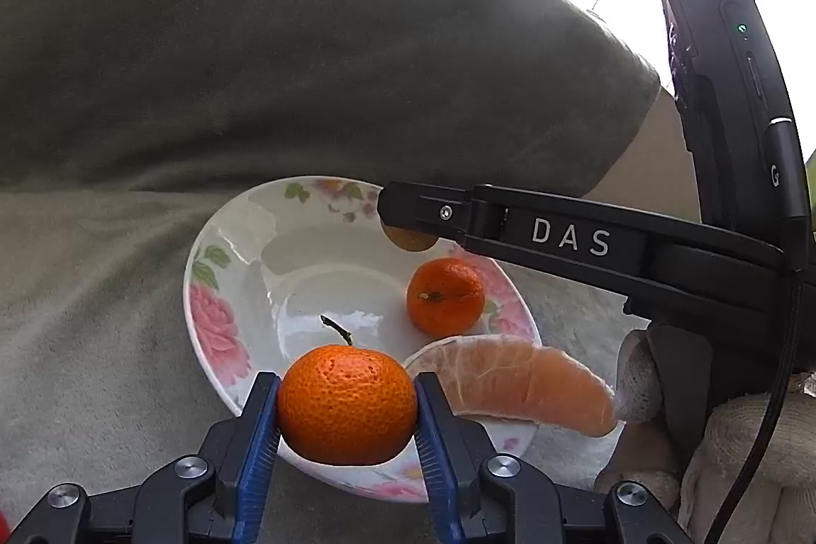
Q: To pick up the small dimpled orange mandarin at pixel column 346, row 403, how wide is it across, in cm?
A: Looks like 3.5 centimetres.
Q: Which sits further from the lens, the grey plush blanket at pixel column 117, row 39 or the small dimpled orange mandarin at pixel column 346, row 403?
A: The more distant is the grey plush blanket.
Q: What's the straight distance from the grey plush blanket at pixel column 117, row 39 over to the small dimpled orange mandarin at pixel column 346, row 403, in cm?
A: I'd say 21.6 centimetres.
